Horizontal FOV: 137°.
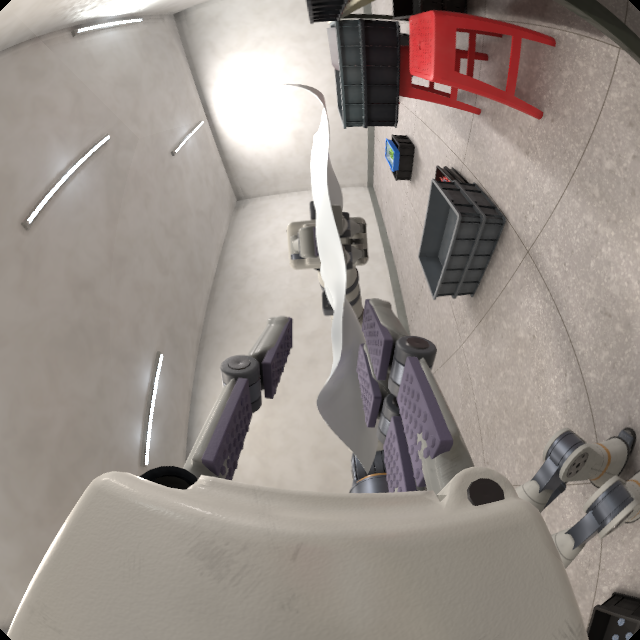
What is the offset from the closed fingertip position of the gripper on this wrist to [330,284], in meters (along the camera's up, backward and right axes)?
(0.035, -0.022, 0.003)

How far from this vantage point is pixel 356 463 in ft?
1.632

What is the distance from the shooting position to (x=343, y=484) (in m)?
2.440

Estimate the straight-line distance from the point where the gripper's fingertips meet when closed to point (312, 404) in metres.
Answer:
2.937

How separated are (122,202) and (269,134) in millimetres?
2983

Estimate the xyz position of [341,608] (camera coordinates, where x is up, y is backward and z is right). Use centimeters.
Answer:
(-3.3, -1.8, 0.2)

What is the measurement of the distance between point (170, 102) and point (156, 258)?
219.5 centimetres

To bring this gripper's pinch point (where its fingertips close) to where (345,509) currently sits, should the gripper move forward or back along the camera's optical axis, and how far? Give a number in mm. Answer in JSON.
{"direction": "back", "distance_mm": 94}

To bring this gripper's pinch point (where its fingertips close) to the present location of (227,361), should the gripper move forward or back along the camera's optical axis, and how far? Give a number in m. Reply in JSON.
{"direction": "back", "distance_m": 0.033}

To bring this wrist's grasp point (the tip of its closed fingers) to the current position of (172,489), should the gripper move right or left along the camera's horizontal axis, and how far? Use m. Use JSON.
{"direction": "left", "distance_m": 0.028}

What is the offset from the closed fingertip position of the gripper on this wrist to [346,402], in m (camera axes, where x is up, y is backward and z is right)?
(-0.036, -0.029, 0.013)

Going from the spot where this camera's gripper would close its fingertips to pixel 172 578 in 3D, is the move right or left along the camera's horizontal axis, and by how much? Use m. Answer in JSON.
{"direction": "left", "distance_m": 0.021}

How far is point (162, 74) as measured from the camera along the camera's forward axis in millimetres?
1948

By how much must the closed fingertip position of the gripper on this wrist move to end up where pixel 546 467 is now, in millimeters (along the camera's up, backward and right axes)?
(-306, -240, 489)

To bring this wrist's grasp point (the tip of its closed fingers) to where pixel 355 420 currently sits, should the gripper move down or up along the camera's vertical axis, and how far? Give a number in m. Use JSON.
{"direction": "down", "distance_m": 0.048}

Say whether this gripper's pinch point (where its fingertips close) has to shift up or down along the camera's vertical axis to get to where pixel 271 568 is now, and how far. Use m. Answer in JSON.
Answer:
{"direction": "down", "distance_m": 0.016}

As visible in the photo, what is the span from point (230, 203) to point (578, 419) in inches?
218.20

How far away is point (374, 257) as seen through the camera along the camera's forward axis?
3865mm

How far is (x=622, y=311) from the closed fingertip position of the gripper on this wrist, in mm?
938

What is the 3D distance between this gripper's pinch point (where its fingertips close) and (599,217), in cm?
99.4
